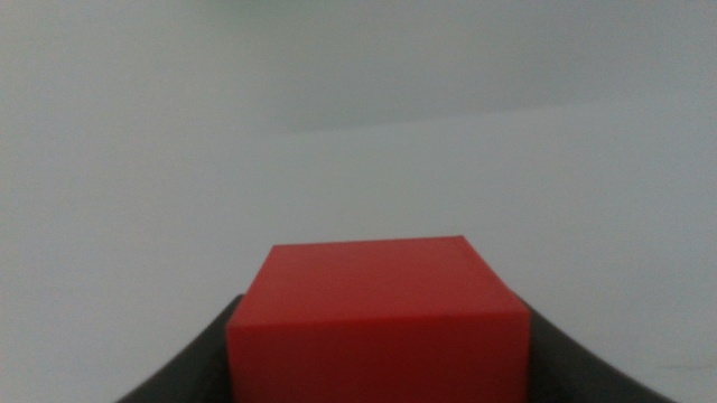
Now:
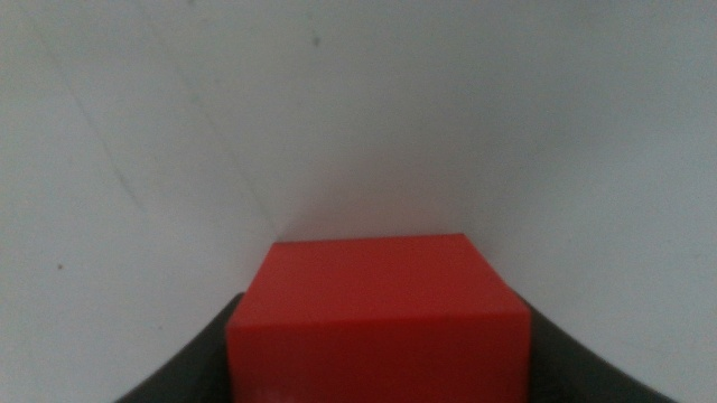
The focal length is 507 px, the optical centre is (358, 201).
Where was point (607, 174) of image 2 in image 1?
out of view
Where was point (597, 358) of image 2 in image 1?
on the gripper
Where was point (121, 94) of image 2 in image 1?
[547, 190]
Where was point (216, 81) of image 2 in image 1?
[593, 181]
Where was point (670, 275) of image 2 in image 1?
out of view
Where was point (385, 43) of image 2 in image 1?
[677, 156]
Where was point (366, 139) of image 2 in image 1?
[669, 209]
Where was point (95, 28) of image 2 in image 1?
[536, 157]
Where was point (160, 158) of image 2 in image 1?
[565, 223]
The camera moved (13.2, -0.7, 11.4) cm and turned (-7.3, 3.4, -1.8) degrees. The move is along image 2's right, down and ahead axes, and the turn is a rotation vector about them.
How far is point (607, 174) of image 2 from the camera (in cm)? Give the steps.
In image 1: out of view, so can't triangulate
Depth ≈ 14.6 cm
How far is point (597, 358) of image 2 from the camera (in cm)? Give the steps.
In image 1: it moves with the camera, so can't triangulate
Depth ≈ 8.5 cm
